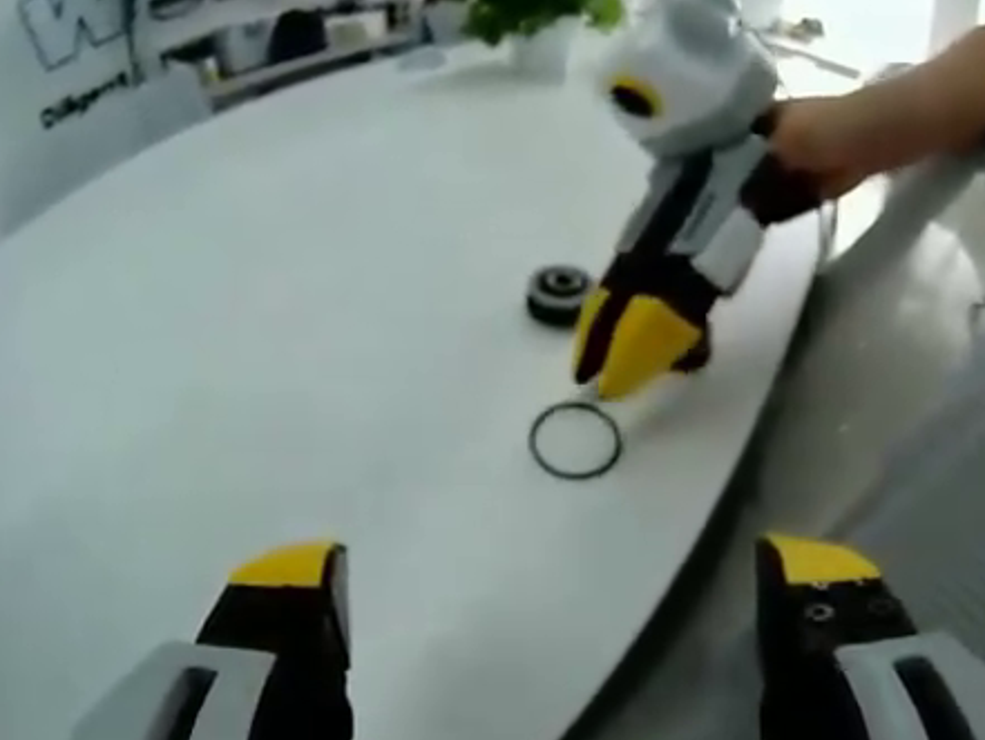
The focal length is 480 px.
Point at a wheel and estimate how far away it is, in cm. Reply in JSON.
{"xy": [559, 293], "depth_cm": 27.9}
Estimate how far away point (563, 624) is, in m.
0.156
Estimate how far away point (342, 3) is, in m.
2.101
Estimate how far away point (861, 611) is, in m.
0.063
